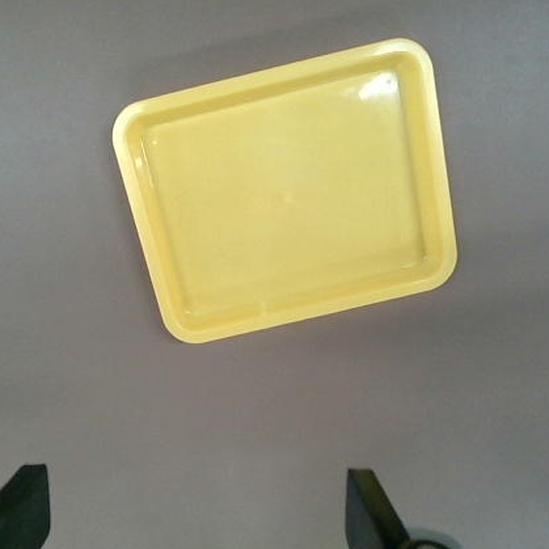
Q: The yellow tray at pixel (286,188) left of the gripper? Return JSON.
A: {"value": false}
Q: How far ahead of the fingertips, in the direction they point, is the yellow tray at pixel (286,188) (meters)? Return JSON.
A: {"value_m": 0.409}
